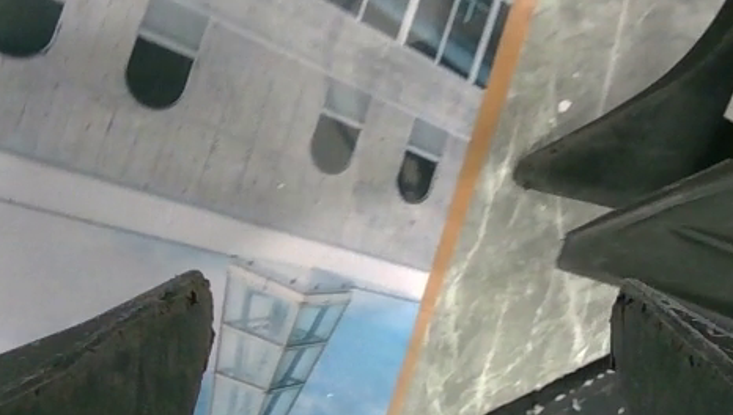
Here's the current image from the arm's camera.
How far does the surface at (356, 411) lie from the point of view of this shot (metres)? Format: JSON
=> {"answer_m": 0.257}
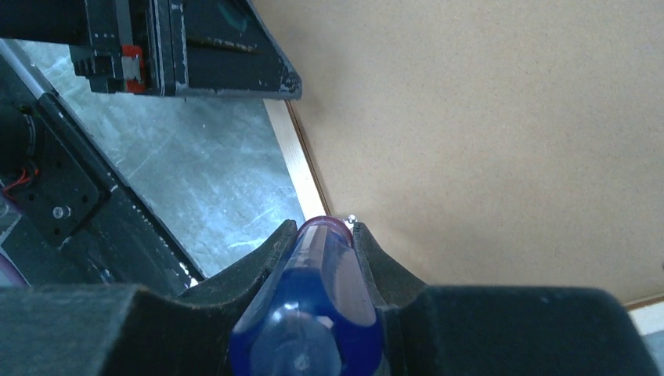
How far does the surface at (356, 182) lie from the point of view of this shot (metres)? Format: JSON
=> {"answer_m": 0.234}
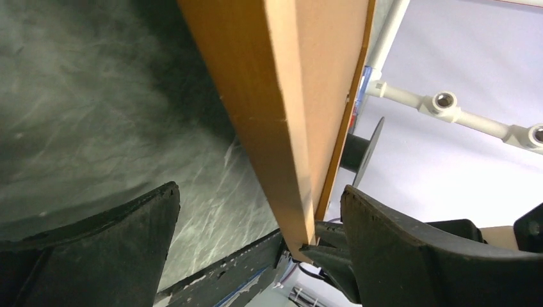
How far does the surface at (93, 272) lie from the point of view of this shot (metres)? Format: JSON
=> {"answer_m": 0.076}
